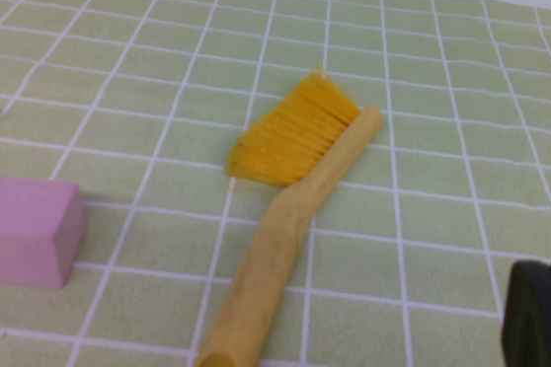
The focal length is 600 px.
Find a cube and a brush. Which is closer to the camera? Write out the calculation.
Cube: at (35, 230), depth ≈ 26.3 cm
Brush: at (292, 180), depth ≈ 35.3 cm
Comparison: 26.3 < 35.3
Answer: cube
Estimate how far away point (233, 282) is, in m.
0.286
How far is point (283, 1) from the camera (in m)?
0.530
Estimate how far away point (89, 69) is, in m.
0.415
